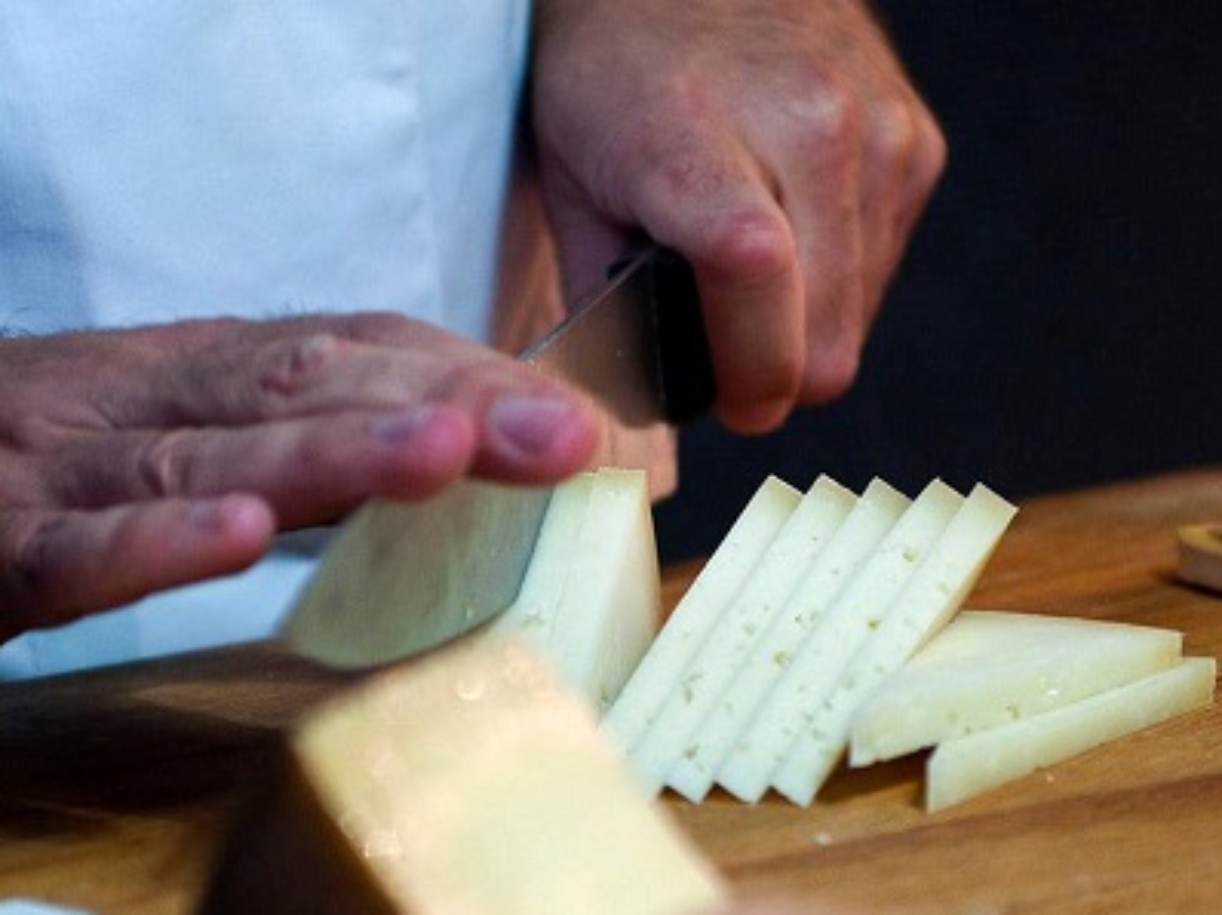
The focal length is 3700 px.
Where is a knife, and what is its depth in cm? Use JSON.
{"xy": [492, 520], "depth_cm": 104.3}
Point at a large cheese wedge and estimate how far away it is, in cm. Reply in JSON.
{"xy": [1002, 677], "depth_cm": 101.3}
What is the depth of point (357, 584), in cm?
99.0
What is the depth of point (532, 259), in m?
1.36
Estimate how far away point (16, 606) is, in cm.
96.8
